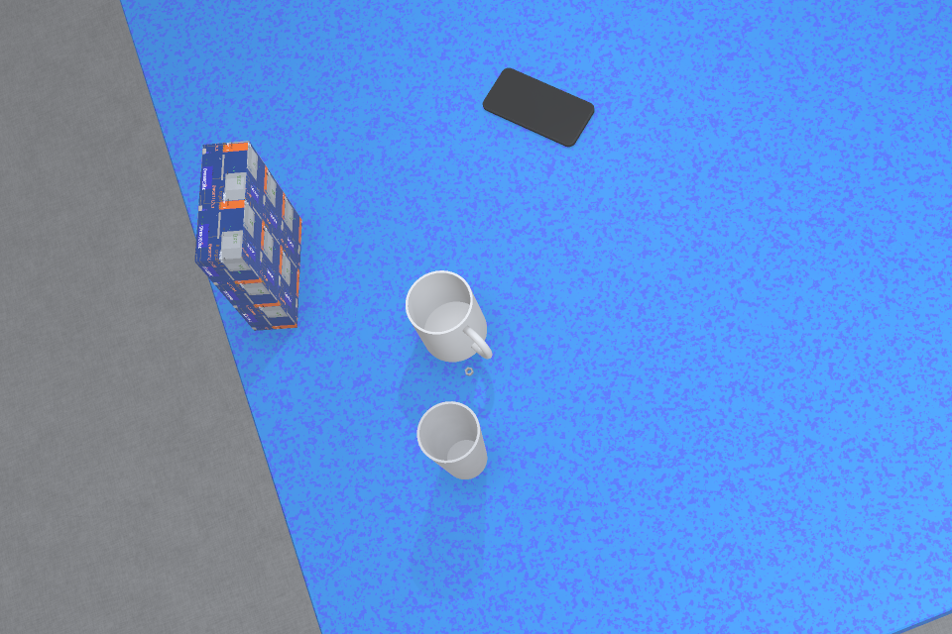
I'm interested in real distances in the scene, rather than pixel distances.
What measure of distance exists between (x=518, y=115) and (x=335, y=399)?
1.491 feet

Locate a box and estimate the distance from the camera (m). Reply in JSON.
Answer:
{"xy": [248, 236], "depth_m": 1.951}

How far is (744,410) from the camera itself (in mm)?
1984

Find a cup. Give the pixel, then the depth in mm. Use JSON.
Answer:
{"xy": [453, 439], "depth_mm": 2021}

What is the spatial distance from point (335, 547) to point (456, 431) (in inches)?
8.20

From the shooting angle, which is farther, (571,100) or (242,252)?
(571,100)

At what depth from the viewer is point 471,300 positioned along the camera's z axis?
1993mm

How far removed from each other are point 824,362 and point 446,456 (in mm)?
479

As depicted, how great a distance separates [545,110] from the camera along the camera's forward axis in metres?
2.176

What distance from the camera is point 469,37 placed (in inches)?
88.53

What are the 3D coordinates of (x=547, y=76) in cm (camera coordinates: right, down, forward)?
(9.7, -32.6, 220.3)

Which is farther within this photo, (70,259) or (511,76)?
(70,259)

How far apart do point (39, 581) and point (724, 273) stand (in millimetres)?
1611

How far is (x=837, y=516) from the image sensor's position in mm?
1916

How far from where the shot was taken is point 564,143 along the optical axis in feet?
7.064

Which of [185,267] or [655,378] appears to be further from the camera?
[185,267]

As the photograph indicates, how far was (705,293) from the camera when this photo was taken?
2048mm

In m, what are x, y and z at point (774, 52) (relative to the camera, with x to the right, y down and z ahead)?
(0.396, -0.350, 2.154)

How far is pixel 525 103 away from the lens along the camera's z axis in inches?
86.03
